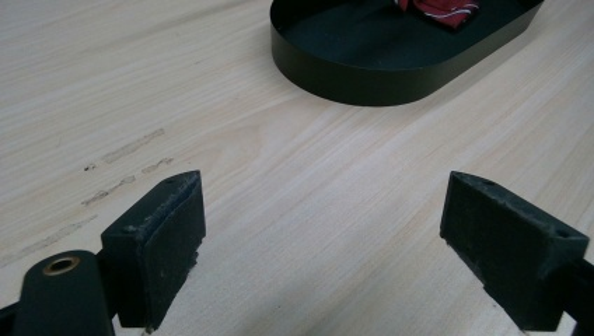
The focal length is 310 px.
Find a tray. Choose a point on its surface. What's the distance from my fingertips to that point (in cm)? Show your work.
Where the fingertips would meet: at (323, 188), depth ≈ 11.4 cm
Tray: at (377, 77), depth ≈ 20.3 cm
Forward = object depth - fingertip depth = 20.3 - 11.4 = 8.9 cm
Right of the fingertips ≈ 4.4 cm
Down from the fingertips ≈ -6.8 cm
Straight-line distance = √(forward² + right² + down²) = √(8.9² + 4.4² + (-6.8)²) = 12.0 cm
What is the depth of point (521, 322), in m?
0.069
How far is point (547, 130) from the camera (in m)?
0.212
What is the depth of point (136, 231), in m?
0.063
